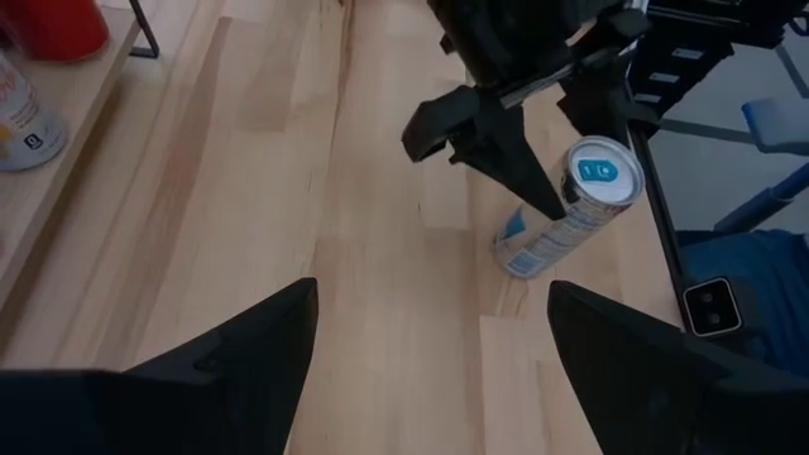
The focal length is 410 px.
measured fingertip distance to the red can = 14.8 inches
